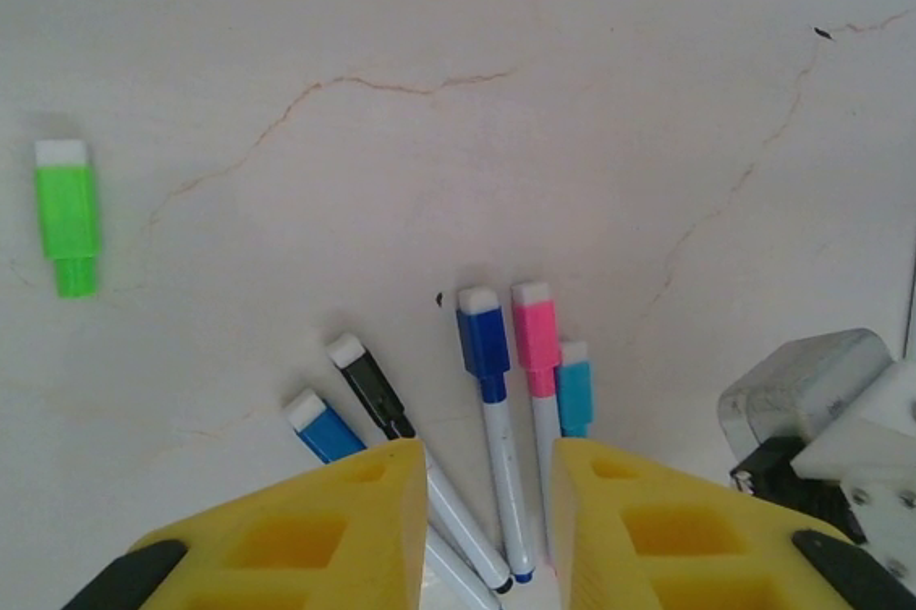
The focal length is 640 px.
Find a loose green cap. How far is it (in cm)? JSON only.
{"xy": [68, 216], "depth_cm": 16.5}
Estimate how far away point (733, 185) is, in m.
0.275
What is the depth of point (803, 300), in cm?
29.6
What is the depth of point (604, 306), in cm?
24.9
